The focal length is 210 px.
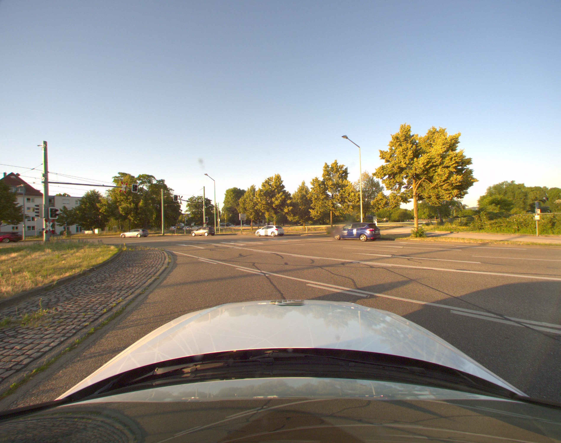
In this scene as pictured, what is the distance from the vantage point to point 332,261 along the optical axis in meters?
8.49

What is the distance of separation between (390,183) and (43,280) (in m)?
21.9

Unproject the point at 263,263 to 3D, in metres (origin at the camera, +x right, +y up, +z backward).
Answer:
(-0.80, -1.64, -8.09)

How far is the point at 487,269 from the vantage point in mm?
6689

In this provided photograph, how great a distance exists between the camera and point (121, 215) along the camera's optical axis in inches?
1568

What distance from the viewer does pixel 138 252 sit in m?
11.1

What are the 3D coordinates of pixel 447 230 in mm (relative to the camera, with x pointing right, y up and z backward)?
(18578, -1156, -23891)

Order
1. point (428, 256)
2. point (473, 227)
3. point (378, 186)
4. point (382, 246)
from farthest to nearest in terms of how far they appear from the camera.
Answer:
point (378, 186)
point (473, 227)
point (382, 246)
point (428, 256)

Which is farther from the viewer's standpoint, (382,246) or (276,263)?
(382,246)

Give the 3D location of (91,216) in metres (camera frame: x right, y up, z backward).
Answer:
(-41.26, 0.88, -44.79)

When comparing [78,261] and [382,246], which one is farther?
[382,246]

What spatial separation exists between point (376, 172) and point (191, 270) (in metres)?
19.9

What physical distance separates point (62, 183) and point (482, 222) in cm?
4321

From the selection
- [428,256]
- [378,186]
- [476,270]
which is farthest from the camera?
[378,186]

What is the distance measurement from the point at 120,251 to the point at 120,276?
6558mm

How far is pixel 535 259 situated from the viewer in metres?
8.27

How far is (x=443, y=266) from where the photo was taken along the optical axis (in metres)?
7.17

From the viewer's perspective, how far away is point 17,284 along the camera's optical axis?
16.2ft

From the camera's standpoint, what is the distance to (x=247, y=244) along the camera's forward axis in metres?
15.7

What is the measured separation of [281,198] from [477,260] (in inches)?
1014

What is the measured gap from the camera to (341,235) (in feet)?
63.3

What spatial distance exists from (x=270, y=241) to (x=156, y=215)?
4995 centimetres

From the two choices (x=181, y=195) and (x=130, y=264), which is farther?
(x=181, y=195)
